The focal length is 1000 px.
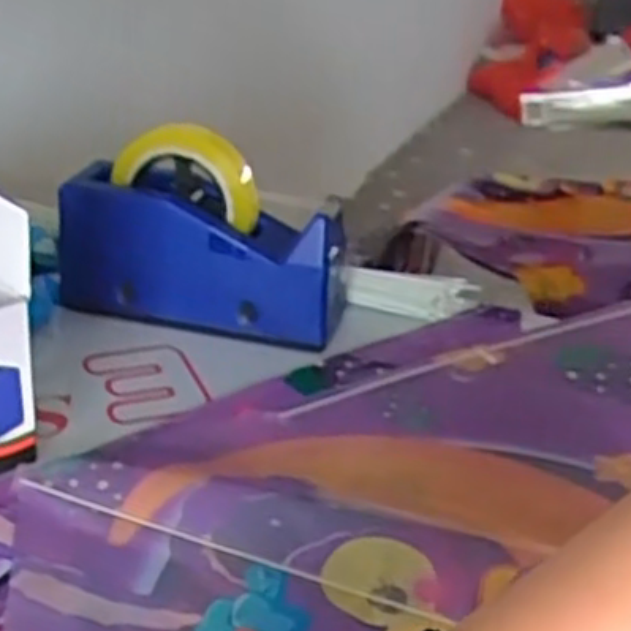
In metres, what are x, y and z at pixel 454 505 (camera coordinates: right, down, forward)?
(0.077, 0.106, 0.556)

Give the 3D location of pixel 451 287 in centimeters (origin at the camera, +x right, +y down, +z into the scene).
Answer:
(10.3, -2.1, 76.8)

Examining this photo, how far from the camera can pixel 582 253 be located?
1.00 metres

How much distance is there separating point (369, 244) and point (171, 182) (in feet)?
1.68

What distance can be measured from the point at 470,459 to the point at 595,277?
401mm

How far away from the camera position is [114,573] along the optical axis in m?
0.48

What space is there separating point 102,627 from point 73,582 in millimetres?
36

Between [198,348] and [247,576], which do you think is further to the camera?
[198,348]

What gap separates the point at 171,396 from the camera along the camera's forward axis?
2.113 ft

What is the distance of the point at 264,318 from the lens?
2.309ft

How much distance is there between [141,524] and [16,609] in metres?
0.09

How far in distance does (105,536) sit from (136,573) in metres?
0.04

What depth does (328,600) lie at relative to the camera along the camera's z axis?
18.83 inches

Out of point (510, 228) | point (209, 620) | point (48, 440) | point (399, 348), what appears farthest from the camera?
point (510, 228)

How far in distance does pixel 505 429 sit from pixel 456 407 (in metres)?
0.04

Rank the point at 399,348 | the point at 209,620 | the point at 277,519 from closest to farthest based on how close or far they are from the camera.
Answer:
the point at 209,620, the point at 277,519, the point at 399,348

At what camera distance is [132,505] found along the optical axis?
528mm

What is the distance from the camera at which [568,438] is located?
0.63 metres

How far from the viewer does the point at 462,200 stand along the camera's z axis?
3.746ft

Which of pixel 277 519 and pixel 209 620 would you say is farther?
pixel 277 519

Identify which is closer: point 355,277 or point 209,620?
point 209,620

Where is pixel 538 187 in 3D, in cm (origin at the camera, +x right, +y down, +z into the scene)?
(25.8, -14.8, 119.0)

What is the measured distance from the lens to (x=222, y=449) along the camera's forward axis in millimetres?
586
